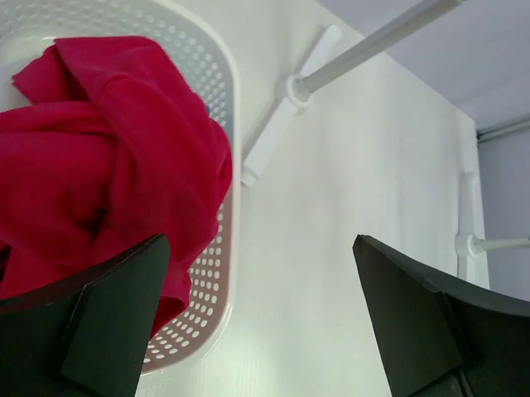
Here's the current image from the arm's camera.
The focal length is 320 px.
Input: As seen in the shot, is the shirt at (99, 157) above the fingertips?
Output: Yes
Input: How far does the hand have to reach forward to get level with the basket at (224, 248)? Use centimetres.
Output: 8.7 centimetres
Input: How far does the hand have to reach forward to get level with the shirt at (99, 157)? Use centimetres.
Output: 4.6 centimetres
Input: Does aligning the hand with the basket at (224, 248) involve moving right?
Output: No
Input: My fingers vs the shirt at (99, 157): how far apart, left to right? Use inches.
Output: Left: 3.4 inches
